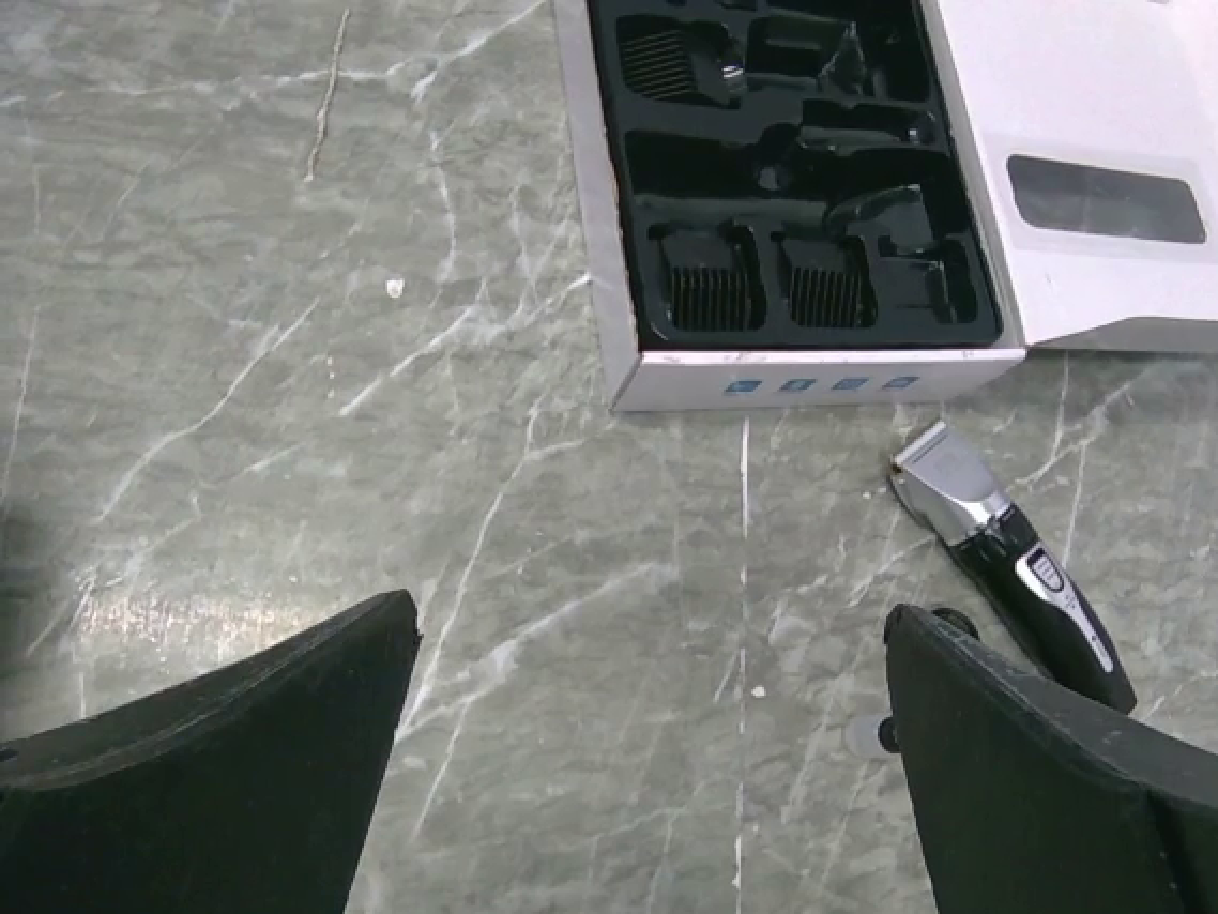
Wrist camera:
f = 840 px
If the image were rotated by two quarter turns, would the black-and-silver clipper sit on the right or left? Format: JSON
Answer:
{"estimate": "left"}
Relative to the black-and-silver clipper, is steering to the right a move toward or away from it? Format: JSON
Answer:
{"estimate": "toward"}
